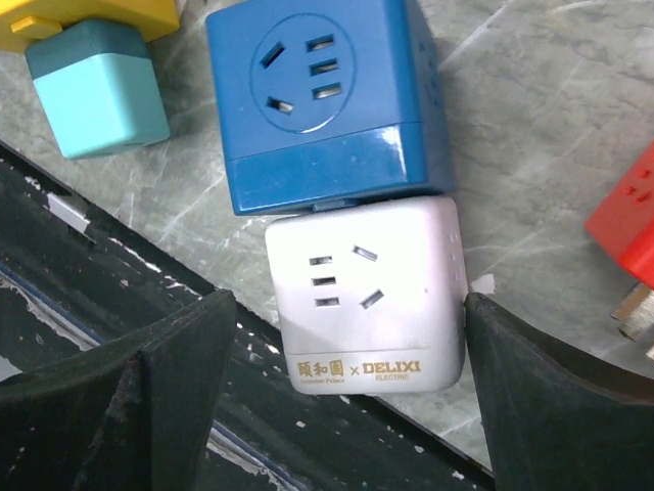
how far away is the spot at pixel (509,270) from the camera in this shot 17.0 centimeters
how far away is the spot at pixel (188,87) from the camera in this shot 20.4 centimeters
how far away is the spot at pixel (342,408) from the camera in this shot 21.2 centimeters
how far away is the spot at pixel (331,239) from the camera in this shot 12.9 centimeters
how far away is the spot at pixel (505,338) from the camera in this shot 10.3 centimeters
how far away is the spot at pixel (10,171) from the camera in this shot 25.6 centimeters
